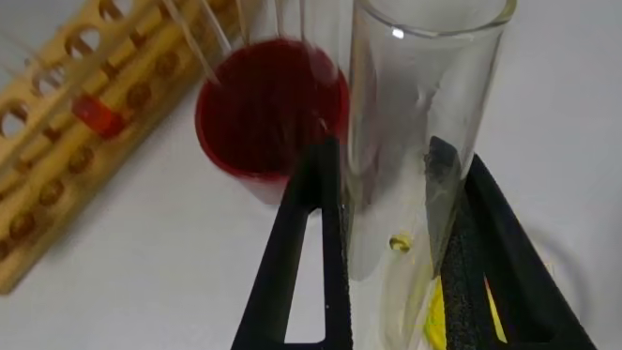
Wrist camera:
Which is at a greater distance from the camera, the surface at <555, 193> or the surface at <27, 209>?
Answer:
The surface at <27, 209>.
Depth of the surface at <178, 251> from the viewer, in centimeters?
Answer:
Depth: 39.4 cm.
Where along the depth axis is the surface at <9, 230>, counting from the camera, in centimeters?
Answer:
41.2 cm.
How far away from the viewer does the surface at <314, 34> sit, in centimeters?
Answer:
Looks like 41.8 cm.
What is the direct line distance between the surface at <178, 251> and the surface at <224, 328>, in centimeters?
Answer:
Somewhere around 6.0 cm.
